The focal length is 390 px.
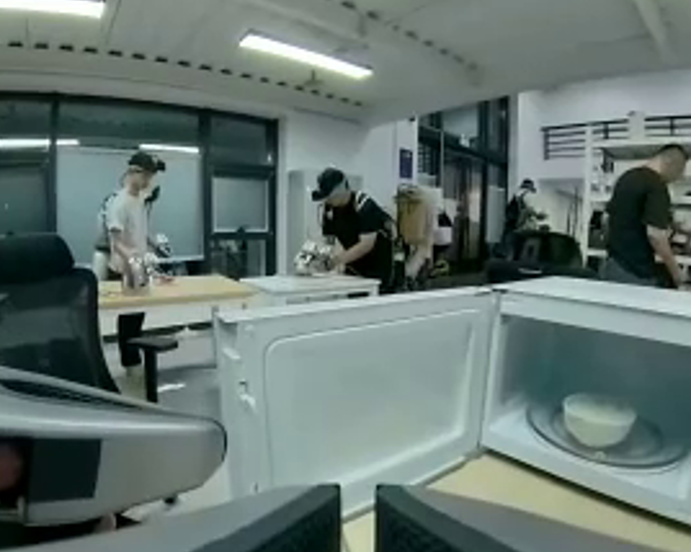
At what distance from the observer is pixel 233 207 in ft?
15.511

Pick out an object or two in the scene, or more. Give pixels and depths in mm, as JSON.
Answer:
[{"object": "white bowl", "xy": [599, 419], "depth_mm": 447}]

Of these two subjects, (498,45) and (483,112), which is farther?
(483,112)

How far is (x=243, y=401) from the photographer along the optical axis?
332 mm

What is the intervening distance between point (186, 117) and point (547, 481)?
16.123 ft

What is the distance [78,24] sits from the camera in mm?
2724

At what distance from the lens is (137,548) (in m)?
0.064

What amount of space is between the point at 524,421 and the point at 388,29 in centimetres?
353.8

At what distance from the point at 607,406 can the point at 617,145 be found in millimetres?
2953

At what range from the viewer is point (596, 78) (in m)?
3.056

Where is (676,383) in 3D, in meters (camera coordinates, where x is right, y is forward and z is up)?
(0.562, 0.526, -0.178)

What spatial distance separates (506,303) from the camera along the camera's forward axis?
0.510m

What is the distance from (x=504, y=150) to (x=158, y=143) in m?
4.462

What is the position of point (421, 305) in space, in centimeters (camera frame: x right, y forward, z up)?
(8.8, 44.8, -3.5)

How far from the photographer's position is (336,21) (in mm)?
2839

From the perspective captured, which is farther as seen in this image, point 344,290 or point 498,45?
point 498,45

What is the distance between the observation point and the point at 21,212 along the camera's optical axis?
11.192 feet

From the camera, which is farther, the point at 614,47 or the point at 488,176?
the point at 488,176
